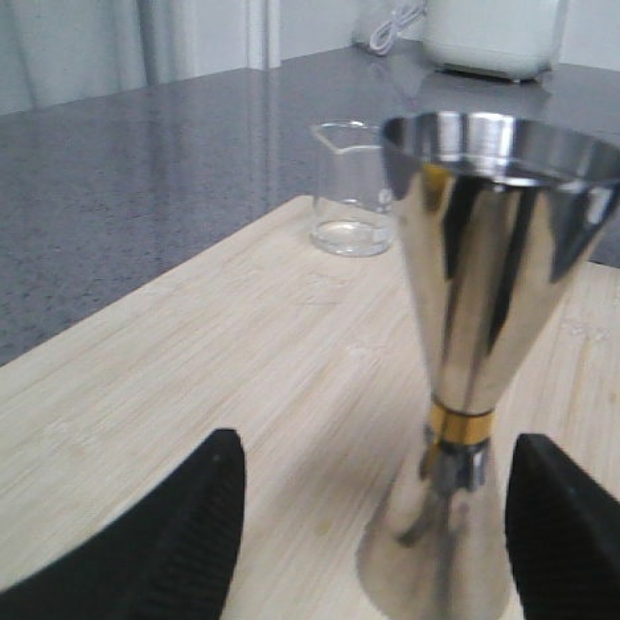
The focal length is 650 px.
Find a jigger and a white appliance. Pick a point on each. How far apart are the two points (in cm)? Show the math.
Jigger: at (500, 265), depth ≈ 11.1 cm
White appliance: at (493, 32), depth ≈ 96.7 cm
Difference across the image ≈ 40.4 cm
Depth difference = 96.7 - 11.1 = 85.6 cm
Straight-line distance = sqrt(difference across the image^2 + depth difference^2) = sqrt(40.4^2 + 85.6^2) = 94.7 cm
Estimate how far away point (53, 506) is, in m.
0.18
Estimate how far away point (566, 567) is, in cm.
8.8
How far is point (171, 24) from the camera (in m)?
0.76
